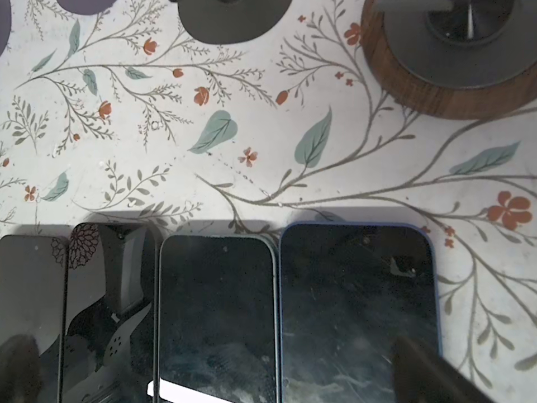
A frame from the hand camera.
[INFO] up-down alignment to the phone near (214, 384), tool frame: down by 0.11 m
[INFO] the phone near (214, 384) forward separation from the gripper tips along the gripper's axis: 0.06 m
